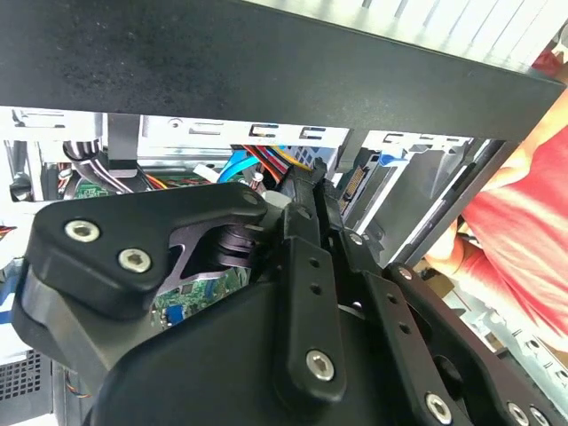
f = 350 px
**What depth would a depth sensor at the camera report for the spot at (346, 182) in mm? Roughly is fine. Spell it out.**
two hundred thirteen millimetres

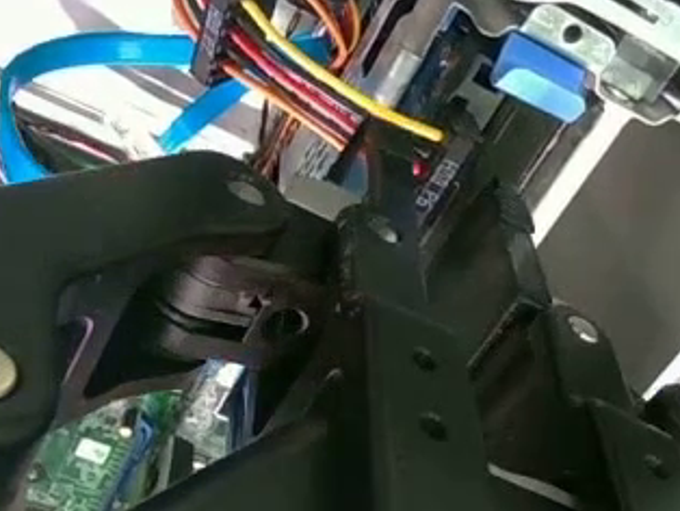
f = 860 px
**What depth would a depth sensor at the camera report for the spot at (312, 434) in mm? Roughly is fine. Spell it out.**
eighty-six millimetres

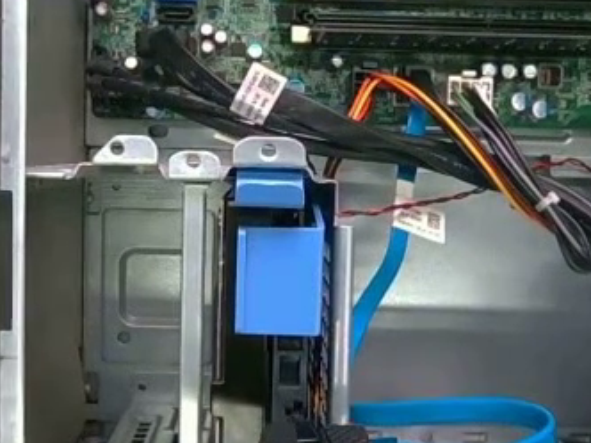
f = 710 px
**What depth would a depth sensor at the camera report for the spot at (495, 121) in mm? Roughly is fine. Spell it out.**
two hundred sixty-eight millimetres

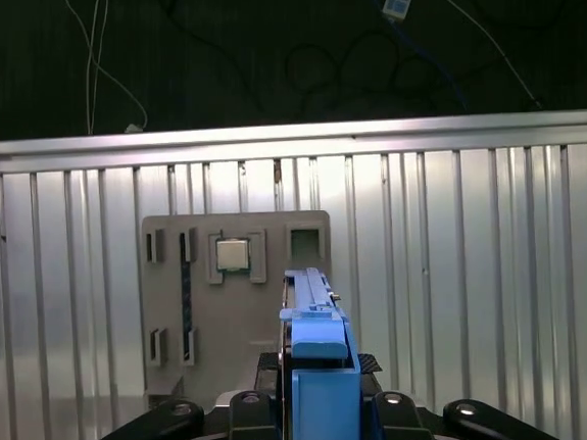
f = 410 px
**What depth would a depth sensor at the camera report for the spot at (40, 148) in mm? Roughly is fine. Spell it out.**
four hundred fifty millimetres

